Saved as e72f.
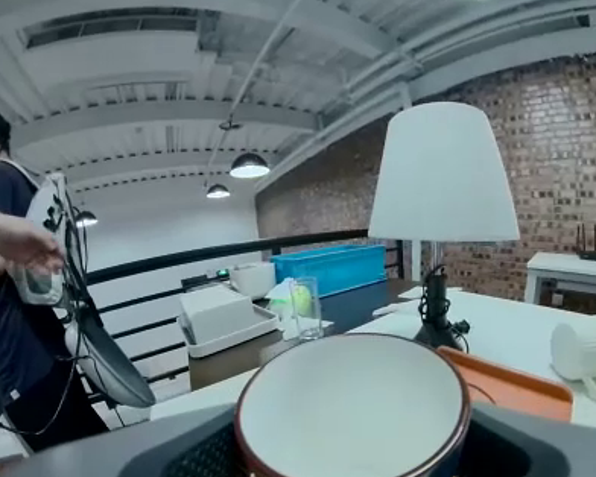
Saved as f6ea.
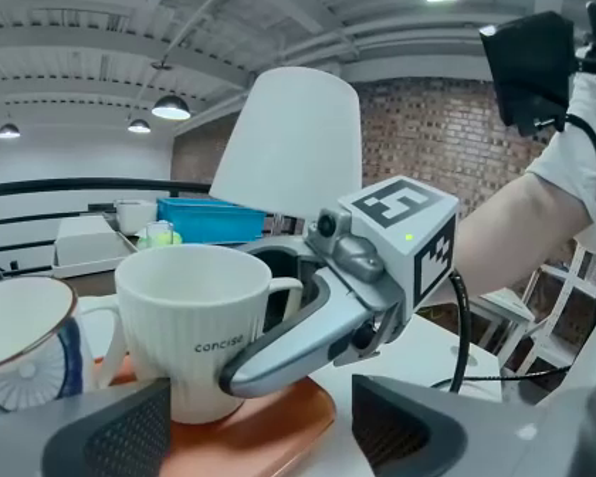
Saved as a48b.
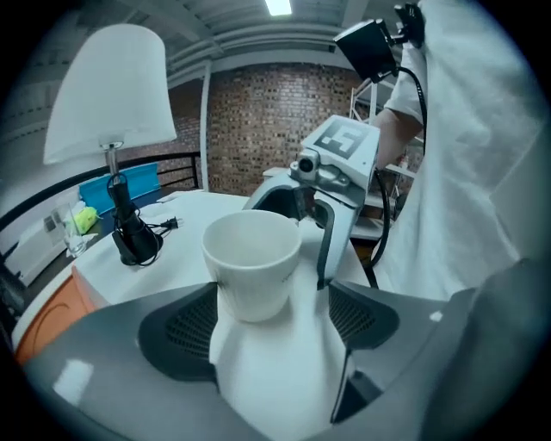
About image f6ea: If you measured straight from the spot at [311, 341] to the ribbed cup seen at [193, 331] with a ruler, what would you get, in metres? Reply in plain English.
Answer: About 0.06 m apart.
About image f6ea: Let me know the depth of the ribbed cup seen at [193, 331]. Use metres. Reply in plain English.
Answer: About 0.08 m from the camera.
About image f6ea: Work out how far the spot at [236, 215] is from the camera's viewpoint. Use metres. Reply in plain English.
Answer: Roughly 0.83 m from the viewpoint.
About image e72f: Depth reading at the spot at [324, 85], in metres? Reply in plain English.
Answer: About 2.63 m from the camera.
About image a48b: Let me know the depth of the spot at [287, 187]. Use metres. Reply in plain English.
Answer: Somewhere near 0.16 m.
